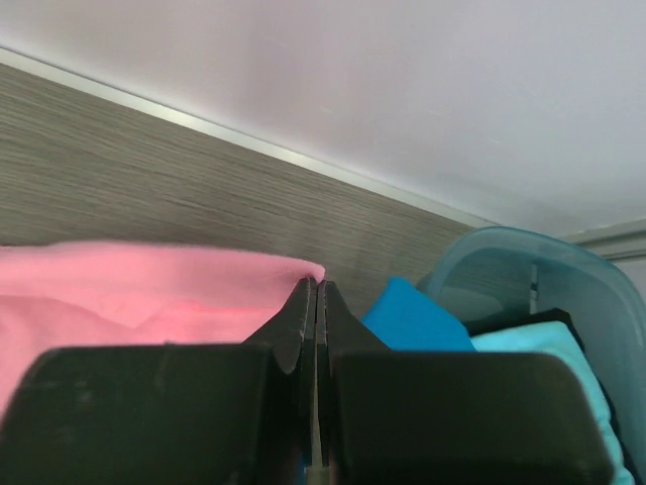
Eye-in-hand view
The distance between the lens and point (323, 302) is 4.6 inches.
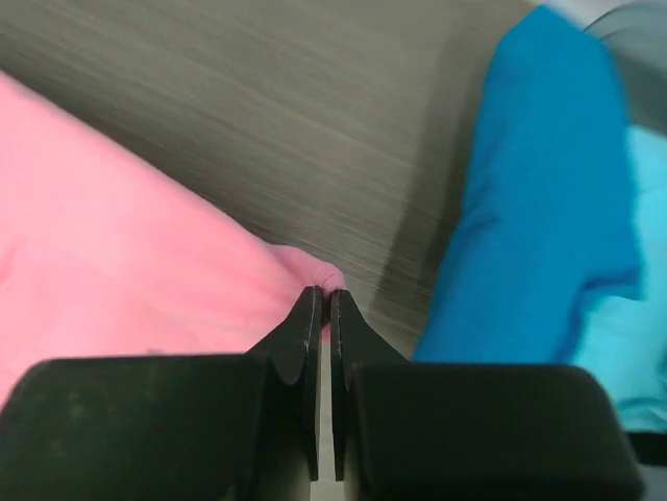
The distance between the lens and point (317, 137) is 13.2 inches.
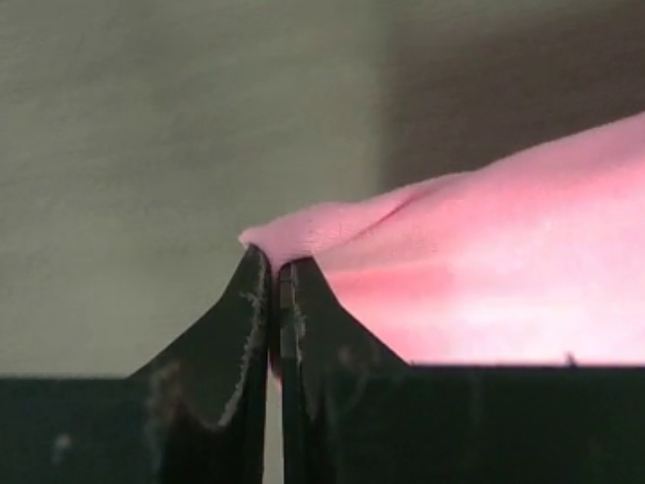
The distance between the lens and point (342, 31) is 9.2 inches.
